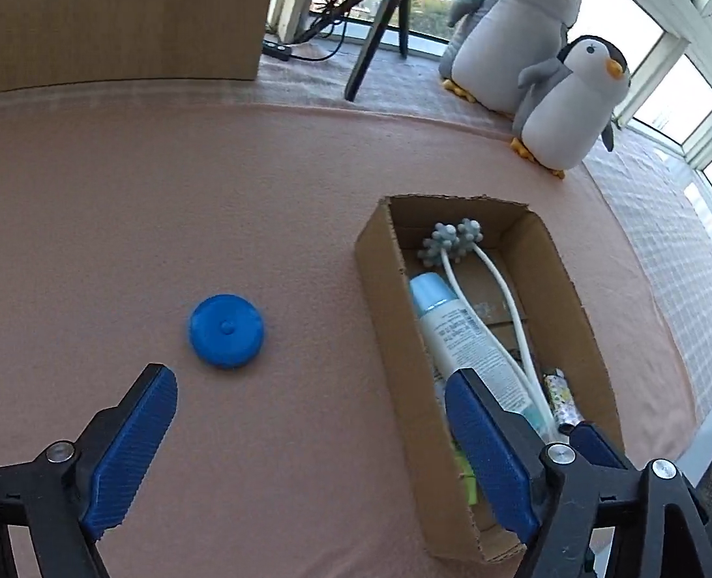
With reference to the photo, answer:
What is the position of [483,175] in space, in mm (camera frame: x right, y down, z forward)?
(153, -130, 445)

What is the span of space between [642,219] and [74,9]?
888 mm

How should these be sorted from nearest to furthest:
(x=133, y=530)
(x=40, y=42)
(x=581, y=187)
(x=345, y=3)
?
(x=133, y=530), (x=40, y=42), (x=345, y=3), (x=581, y=187)

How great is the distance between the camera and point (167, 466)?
0.203m

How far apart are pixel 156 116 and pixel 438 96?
37.4cm

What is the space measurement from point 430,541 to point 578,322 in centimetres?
20.8

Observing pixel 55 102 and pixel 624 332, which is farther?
pixel 624 332

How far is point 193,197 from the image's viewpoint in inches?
11.62

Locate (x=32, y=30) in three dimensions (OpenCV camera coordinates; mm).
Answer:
(-315, -254, 237)

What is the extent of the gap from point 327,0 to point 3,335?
489 mm

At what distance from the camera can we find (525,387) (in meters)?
0.248

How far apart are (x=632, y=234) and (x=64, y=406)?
2.452 feet

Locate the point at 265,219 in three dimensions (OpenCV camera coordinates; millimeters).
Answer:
(-72, -55, 309)

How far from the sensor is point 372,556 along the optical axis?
219 mm

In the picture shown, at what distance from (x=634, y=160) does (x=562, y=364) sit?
73.5 cm

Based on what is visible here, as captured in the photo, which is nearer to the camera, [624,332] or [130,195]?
[130,195]

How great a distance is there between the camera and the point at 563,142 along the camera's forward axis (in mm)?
460

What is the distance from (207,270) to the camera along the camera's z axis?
0.891 ft

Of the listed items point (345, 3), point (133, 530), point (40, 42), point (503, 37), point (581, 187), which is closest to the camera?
point (133, 530)

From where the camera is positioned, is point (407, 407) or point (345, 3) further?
point (345, 3)

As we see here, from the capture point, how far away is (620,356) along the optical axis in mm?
394

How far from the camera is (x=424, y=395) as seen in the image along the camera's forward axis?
23.2 cm

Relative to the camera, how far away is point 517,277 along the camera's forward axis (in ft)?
1.182
